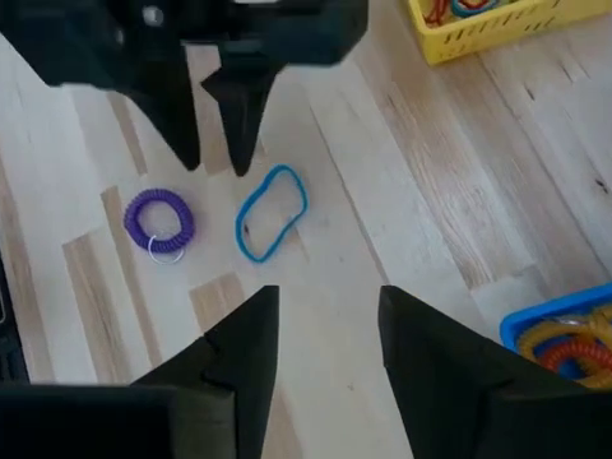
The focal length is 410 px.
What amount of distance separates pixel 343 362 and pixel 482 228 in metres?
0.126

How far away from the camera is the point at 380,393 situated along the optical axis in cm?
26.6

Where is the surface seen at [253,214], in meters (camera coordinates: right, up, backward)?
(-0.038, 0.011, -0.299)

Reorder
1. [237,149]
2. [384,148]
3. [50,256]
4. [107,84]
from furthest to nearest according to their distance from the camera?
[50,256] → [384,148] → [237,149] → [107,84]

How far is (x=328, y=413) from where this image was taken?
268 mm

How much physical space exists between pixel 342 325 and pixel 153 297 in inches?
5.46

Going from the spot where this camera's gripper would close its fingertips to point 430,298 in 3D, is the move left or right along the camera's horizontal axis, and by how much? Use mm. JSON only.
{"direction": "right", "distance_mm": 74}

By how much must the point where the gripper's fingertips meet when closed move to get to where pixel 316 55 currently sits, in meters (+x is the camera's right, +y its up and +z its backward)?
(-0.002, 0.090, -0.059)

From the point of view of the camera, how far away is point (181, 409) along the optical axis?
0.038 m

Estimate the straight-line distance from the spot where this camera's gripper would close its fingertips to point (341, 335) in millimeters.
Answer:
175

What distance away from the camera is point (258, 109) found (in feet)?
0.772

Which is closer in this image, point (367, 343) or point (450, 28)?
point (450, 28)

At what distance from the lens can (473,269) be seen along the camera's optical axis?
271mm

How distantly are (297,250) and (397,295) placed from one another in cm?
19.3

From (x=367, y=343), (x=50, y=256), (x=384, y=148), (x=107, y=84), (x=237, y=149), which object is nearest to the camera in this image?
(x=107, y=84)

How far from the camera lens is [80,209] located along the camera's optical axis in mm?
321

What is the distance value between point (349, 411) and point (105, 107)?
299 millimetres

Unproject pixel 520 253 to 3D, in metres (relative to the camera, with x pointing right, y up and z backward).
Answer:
(0.137, -0.015, -0.268)

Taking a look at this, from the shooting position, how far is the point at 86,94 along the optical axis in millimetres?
339

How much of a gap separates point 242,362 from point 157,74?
20.6cm

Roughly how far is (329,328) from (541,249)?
0.144 meters

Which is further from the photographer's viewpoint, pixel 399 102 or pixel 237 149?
pixel 399 102

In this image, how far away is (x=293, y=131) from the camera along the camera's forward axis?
1.003 ft

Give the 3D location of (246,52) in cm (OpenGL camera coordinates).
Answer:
(-2.8, 8.2, -19.1)

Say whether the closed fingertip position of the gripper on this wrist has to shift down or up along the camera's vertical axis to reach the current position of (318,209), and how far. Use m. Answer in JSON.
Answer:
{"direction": "up", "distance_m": 0.033}

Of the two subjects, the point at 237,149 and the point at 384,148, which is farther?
the point at 384,148

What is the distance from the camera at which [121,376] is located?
0.293 meters
